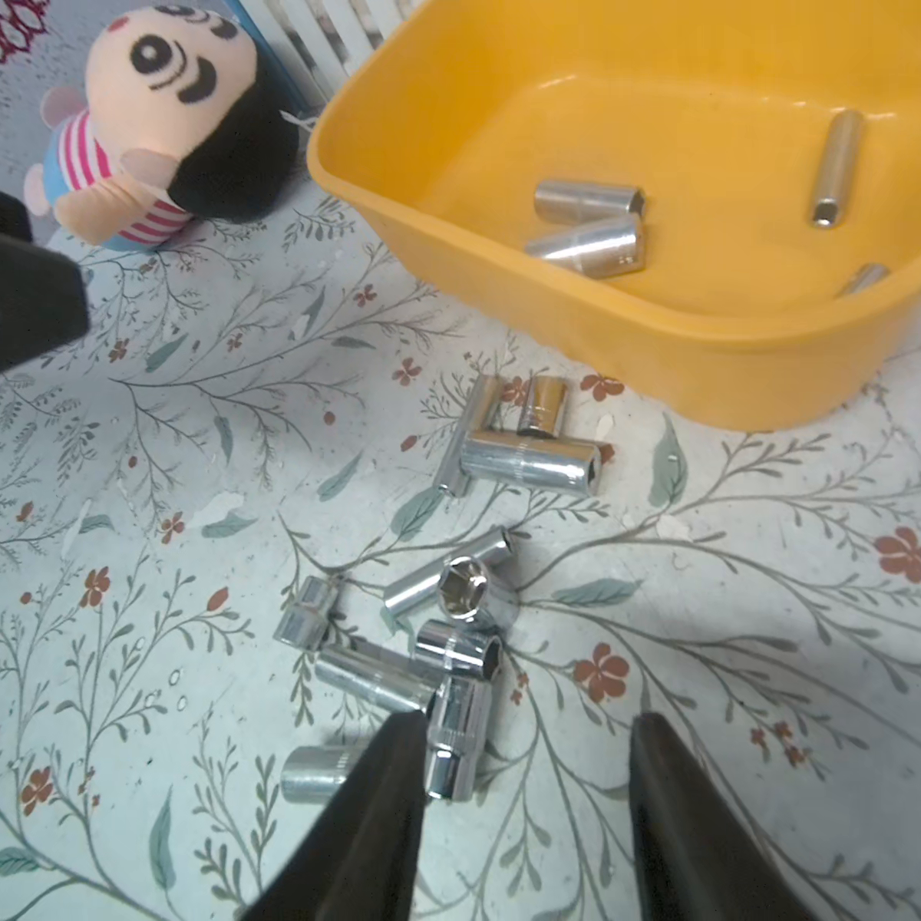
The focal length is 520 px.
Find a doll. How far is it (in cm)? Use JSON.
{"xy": [170, 145], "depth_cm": 28.4}
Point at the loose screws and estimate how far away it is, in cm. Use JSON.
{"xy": [525, 462], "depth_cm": 17.8}
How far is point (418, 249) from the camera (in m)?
0.200
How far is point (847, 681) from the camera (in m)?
0.133
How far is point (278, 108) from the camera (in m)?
0.328
